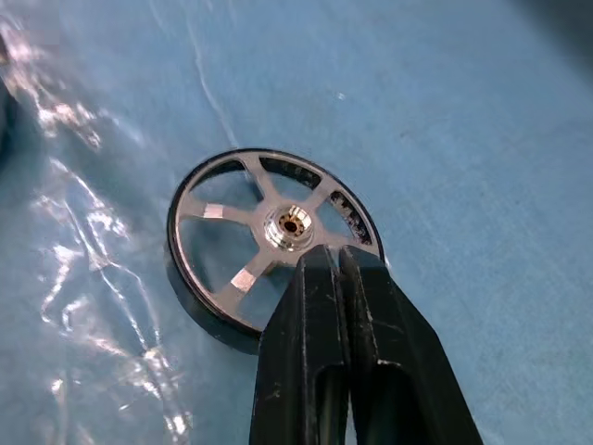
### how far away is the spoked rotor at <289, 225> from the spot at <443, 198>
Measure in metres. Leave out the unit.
0.106

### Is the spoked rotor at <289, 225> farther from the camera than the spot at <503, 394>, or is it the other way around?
spot at <503, 394>

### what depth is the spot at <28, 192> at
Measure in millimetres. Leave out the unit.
147

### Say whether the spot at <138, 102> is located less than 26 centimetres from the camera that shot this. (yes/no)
Yes.

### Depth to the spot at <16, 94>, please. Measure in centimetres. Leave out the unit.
16.1

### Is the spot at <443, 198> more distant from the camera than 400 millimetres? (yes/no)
No.

